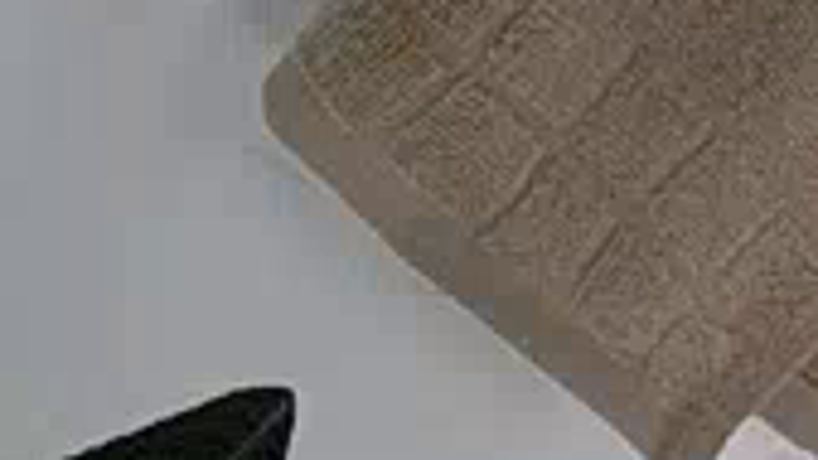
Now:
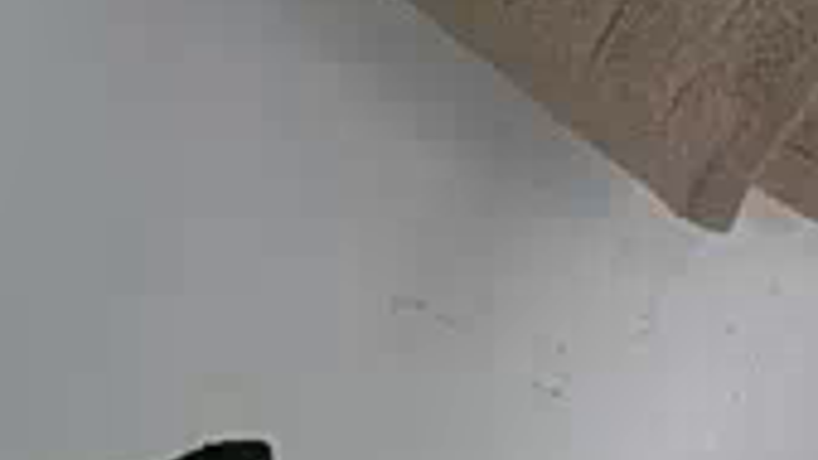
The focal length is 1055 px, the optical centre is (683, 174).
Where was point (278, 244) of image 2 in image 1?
[107, 55]
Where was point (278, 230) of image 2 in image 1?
[107, 37]
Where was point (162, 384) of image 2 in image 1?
out of view
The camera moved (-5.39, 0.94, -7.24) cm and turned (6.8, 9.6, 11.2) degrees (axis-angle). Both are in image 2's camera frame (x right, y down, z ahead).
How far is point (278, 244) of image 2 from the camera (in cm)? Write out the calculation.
Same point in image 1: (107, 55)
Lens distortion: small
With the camera's turn undone = (107, 55) rotated by (-6.8, -9.6, -11.2) degrees = (-149, 320)
Disparity in x = -149 - 278 = -427 px
Pixels from centre = -149 - 683 = -832 px
Depth = (focal length * move right - pixels from centre * move ahead) / disparity = (1055 * (-5.39) - (-832) * (-7.24)) / (-427) = (-5686.45 - 6023.68) / (-427) = -11710.13 / (-427) = 27.4 cm
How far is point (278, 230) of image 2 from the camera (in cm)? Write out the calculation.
Same point in image 1: (107, 37)
Lens distortion: small
With the camera's turn undone = (107, 37) rotated by (-6.8, -9.6, -11.2) degrees = (-151, 300)
Disparity in x = -151 - 278 = -429 px
Pixels from centre = -151 - 683 = -834 px
Depth = (focal length * move right - pixels from centre * move ahead) / disparity = (1055 * (-5.39) - (-834) * (-7.24)) / (-429) = (-5686.45 - 6038.16) / (-429) = -11724.61 / (-429) = 27.3 cm
